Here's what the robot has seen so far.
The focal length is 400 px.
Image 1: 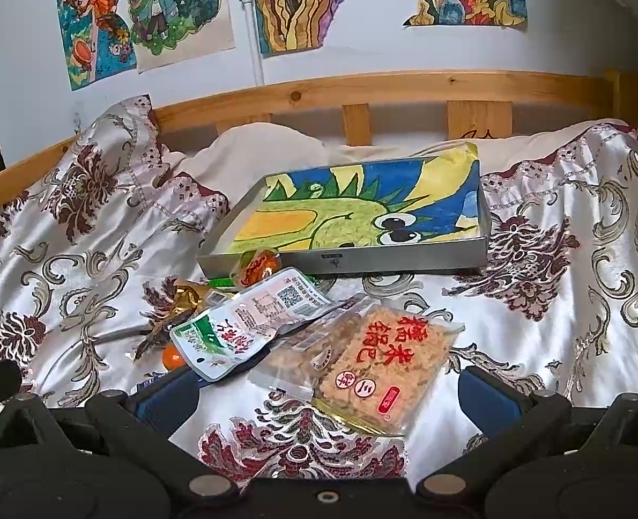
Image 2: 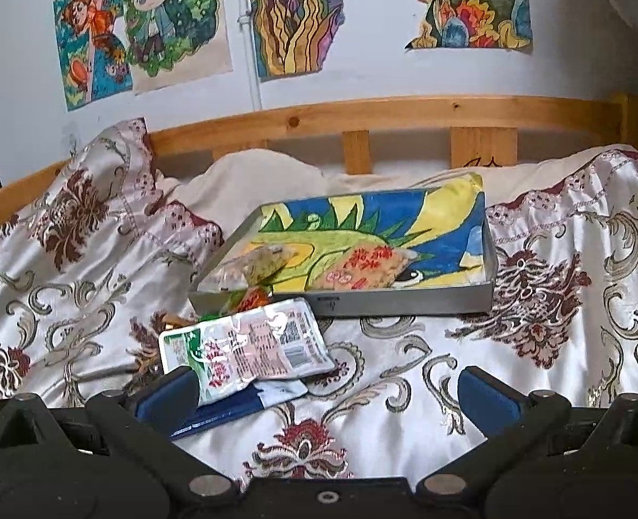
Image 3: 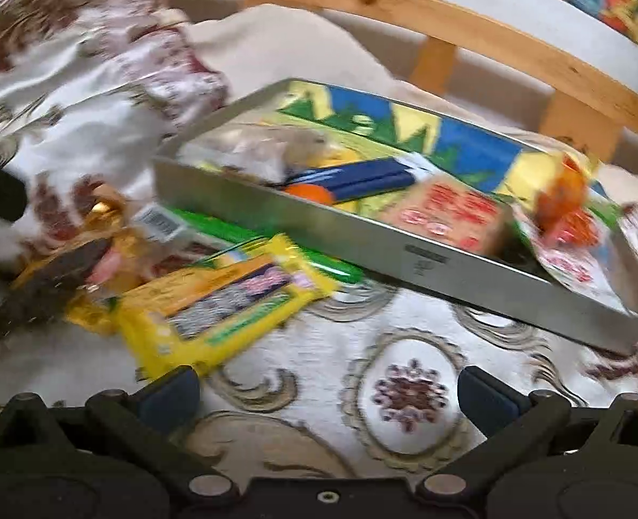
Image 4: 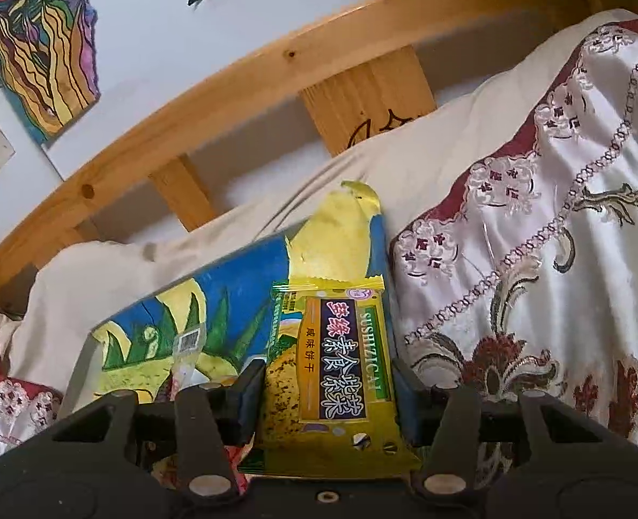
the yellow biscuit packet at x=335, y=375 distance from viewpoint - 132 mm.
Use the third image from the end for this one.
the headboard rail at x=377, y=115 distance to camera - 646 mm.
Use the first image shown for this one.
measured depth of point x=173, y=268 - 513 mm.
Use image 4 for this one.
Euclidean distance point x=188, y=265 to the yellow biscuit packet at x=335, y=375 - 292 mm.
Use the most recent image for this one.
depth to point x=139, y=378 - 349 mm.
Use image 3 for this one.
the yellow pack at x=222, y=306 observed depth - 185 mm.
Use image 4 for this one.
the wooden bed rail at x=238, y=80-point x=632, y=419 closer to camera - Point x=632, y=419.
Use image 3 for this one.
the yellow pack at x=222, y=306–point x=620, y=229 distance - 314 mm.
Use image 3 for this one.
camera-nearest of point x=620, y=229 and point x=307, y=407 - Point x=307, y=407.
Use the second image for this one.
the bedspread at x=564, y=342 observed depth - 285 mm.
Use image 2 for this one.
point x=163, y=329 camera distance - 459 mm.
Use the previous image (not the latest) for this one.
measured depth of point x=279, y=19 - 426 mm.
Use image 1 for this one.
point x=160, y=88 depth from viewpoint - 809 mm.
